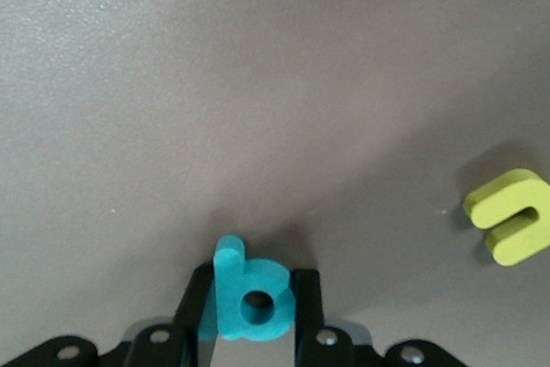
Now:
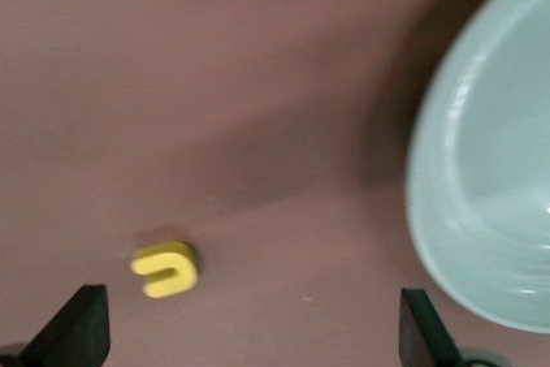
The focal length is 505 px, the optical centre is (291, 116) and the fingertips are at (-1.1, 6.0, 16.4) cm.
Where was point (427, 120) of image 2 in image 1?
out of view
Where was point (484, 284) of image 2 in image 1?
out of view
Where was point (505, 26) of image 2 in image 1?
out of view
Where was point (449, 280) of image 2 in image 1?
out of view
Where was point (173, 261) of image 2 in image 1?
[528, 194]
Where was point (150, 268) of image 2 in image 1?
[496, 216]
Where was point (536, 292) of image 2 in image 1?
out of view
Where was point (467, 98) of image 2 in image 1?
out of view
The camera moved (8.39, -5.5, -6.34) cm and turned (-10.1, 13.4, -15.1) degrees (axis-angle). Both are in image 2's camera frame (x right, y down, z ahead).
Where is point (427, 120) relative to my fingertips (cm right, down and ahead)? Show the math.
Same point in image 1: out of view, so can't triangulate
Estimated depth ≈ 18.1 cm
Right of the camera = (x - centre x) · depth / focal length = (427 - 291) · 18.1 / 505 = 4.9 cm
Down from the camera = (y - centre y) · depth / focal length = (120 - 116) · 18.1 / 505 = 0.1 cm
Offset = (right, down, depth) - fingertips = (4.9, 0.1, 18.1) - (-1.1, 6.0, 16.4) = (6.0, -5.9, 1.7) cm
Is that point where the fingertips would close? no
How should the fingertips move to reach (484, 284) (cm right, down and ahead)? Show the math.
Same point in image 1: out of view, so can't triangulate
Estimated depth ≈ 22.9 cm
Right of the camera = (x - centre x) · depth / focal length = (484 - 291) · 22.9 / 505 = 8.8 cm
Down from the camera = (y - centre y) · depth / focal length = (284 - 116) · 22.9 / 505 = 7.6 cm
Offset = (right, down, depth) - fingertips = (8.8, 7.6, 22.9) - (-1.1, 6.0, 16.4) = (9.9, 1.6, 6.5) cm
Is that point where the fingertips would close? no
